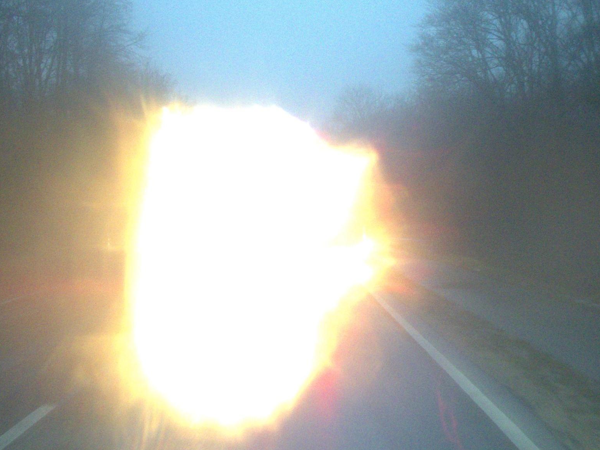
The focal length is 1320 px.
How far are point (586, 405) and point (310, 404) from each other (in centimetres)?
1325

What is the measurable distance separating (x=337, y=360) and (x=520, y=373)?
11090 millimetres

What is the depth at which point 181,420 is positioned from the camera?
914 cm

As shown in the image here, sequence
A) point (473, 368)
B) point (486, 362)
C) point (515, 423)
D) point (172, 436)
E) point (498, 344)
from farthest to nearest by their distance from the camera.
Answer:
point (498, 344) → point (486, 362) → point (473, 368) → point (515, 423) → point (172, 436)

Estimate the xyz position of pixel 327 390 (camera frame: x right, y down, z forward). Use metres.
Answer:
(0.50, 2.99, 24.03)

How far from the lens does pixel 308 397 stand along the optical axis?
2397cm

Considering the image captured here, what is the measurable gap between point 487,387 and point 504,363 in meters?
2.98

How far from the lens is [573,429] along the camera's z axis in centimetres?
963

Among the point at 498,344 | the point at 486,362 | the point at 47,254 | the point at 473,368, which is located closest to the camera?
the point at 473,368

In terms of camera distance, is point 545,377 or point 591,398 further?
point 545,377

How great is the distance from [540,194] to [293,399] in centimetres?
3456

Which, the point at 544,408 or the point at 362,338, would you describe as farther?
the point at 362,338

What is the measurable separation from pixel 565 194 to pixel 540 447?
4925 cm

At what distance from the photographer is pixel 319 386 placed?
2388 centimetres

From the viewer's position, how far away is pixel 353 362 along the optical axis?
24065mm

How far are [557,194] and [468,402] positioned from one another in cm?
4666

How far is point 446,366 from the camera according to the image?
13.6 meters

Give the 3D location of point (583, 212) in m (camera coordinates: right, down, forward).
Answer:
(12.03, -0.53, 56.04)

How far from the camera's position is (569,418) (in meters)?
10.1

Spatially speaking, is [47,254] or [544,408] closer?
[544,408]

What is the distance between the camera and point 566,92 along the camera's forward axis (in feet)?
185

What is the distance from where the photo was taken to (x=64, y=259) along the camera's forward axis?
178 feet

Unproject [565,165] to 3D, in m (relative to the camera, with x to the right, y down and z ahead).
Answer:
(11.51, -2.57, 57.26)
